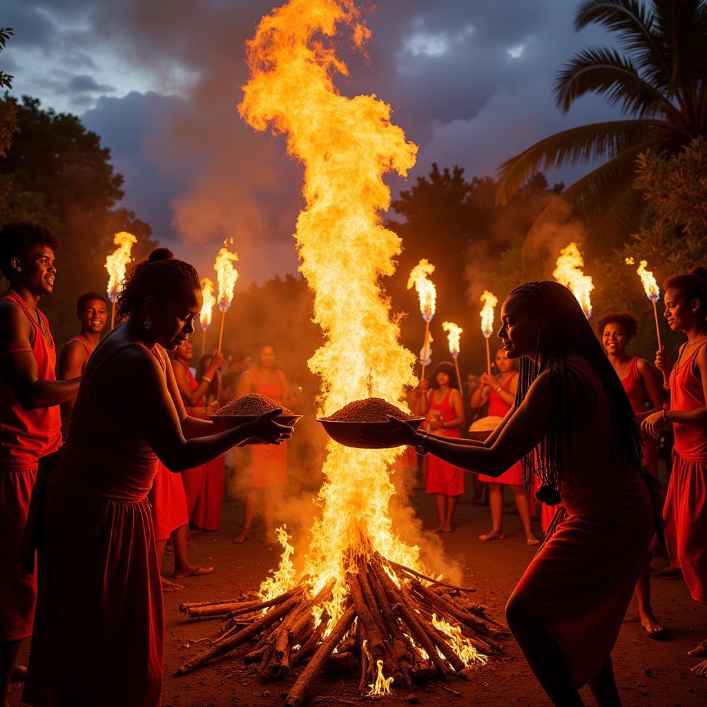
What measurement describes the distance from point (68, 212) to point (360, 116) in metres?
27.2

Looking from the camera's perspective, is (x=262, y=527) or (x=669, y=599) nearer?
(x=669, y=599)

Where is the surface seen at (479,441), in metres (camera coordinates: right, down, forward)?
(0.77, 0.54, 3.70)

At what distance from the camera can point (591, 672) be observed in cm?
281

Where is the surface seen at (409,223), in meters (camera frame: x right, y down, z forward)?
(3.23, -7.47, 34.91)

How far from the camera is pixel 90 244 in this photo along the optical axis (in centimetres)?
3022

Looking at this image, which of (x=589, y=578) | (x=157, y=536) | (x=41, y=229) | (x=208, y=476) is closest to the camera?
(x=589, y=578)

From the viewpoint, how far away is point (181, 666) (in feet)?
14.1

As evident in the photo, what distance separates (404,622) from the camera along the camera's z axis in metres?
4.74

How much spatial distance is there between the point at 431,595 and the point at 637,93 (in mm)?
15266

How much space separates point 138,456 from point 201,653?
2.48m

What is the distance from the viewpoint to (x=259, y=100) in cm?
729

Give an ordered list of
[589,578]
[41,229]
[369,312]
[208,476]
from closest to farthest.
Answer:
1. [589,578]
2. [41,229]
3. [369,312]
4. [208,476]

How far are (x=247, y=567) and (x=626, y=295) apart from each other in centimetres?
854

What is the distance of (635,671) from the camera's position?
431 centimetres

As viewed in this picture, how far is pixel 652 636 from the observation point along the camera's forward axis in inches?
194

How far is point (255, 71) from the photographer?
7.36 m

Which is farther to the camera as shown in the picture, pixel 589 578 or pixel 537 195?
pixel 537 195

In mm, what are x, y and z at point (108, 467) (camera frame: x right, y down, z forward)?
(-1078, 502, 2670)

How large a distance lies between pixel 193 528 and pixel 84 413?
23.8 feet

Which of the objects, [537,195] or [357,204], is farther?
[537,195]

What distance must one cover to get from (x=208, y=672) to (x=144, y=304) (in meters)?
2.92

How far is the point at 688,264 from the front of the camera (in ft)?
28.0
